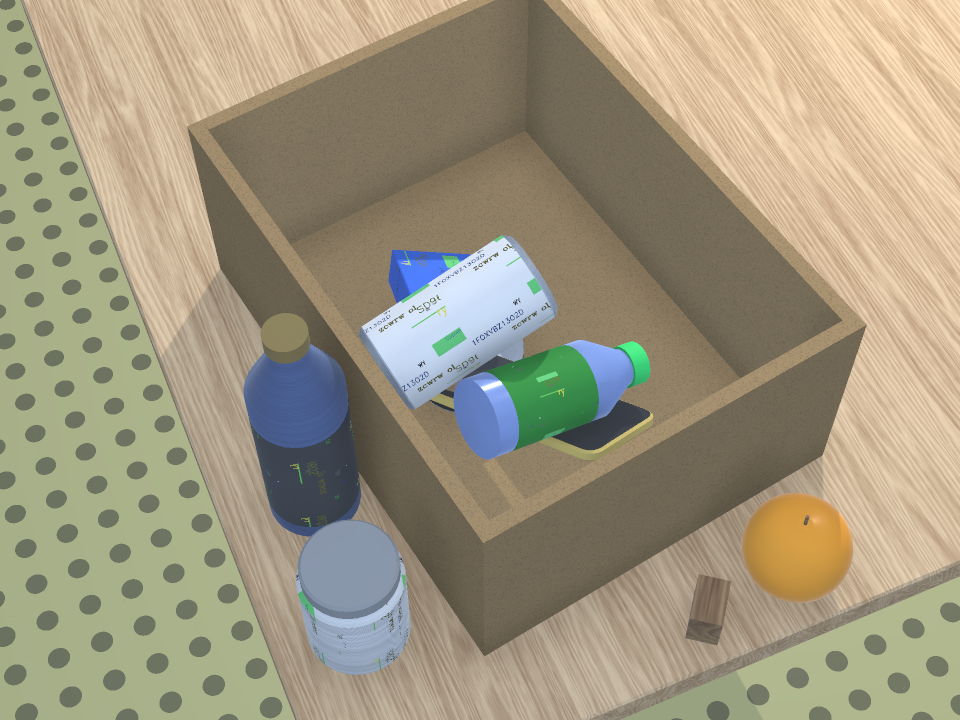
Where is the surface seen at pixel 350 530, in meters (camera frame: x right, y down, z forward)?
(-0.085, 0.112, 1.046)

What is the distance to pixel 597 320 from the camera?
49.67 inches

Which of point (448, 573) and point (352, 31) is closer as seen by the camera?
point (448, 573)

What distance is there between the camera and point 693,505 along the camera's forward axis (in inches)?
44.09

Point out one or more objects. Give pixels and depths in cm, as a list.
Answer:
- jar (353, 597): 102.0 cm

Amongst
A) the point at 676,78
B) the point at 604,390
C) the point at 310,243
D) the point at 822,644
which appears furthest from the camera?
the point at 822,644

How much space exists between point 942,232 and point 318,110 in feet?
1.707

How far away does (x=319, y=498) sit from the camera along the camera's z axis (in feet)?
3.658

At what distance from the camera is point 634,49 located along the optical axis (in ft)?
4.694

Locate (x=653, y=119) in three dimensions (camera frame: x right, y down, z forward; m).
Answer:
(0.126, -0.175, 1.158)

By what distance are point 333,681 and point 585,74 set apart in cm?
49.1

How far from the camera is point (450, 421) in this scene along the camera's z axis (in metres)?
1.210

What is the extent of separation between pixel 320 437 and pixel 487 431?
0.111 metres

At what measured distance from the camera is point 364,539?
3.421 feet

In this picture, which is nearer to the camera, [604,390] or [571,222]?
[604,390]

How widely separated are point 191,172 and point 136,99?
0.333 ft

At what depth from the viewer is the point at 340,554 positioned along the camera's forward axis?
1037 mm

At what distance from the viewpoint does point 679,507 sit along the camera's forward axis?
1.107 metres
